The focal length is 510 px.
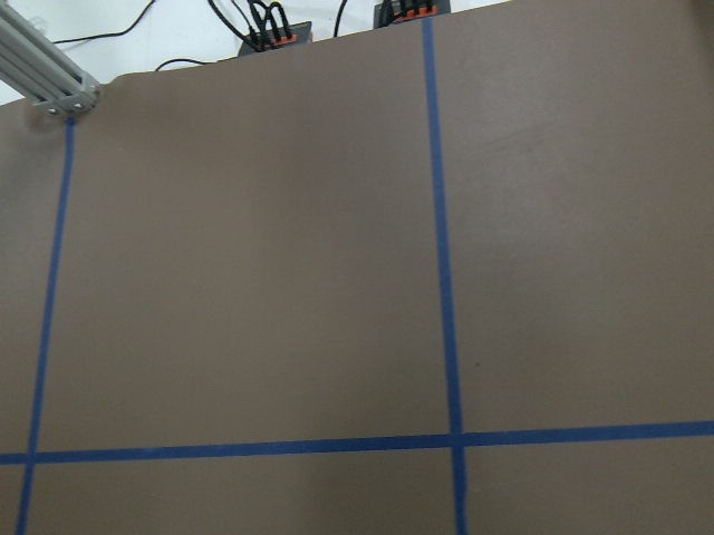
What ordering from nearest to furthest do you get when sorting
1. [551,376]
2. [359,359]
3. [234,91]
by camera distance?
[551,376] < [359,359] < [234,91]

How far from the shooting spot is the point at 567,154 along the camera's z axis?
1.467 ft

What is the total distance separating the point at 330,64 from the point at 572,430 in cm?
40.6

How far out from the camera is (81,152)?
0.569 m

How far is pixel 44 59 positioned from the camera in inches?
20.00

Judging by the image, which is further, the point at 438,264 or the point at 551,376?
the point at 438,264

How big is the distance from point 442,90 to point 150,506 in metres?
0.459

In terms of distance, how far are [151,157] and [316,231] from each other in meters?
0.209

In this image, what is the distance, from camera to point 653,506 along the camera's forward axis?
0.365m

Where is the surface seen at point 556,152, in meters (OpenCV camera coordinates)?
(0.174, -0.099, 0.450)

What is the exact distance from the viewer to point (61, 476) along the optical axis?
46.9cm

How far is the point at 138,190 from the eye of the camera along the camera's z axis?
53.8cm

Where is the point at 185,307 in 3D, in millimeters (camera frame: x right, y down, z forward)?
(-163, 39, 489)

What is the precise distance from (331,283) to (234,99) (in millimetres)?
232

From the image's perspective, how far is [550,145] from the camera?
45.3 cm

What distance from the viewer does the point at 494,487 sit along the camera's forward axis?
0.390 meters

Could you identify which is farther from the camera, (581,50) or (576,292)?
(581,50)

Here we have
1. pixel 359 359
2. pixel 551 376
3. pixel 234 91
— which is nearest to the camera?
pixel 551 376

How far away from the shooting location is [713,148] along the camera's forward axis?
1.382 ft

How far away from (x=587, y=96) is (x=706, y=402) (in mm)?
269

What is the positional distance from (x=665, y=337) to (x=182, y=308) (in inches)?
16.27

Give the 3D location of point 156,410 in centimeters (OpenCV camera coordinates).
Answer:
(-18.2, 13.2, 46.7)

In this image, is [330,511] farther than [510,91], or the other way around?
[510,91]
